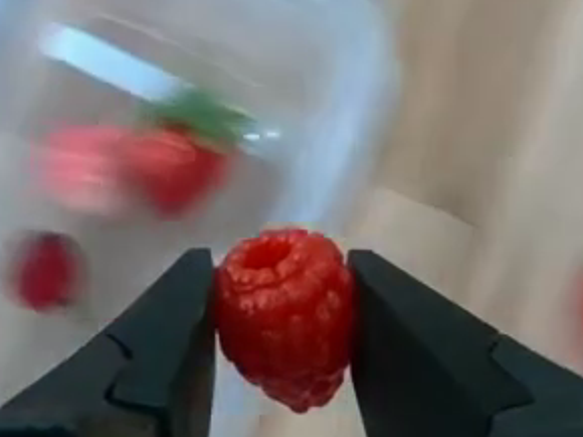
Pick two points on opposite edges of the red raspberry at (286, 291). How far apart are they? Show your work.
Physical size: about 2.7 cm
Endpoints: (286, 228), (286, 405)
Apparent size = 405 - 228 = 177 px
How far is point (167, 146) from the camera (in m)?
0.190
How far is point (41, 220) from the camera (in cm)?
21.3
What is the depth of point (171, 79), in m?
0.222
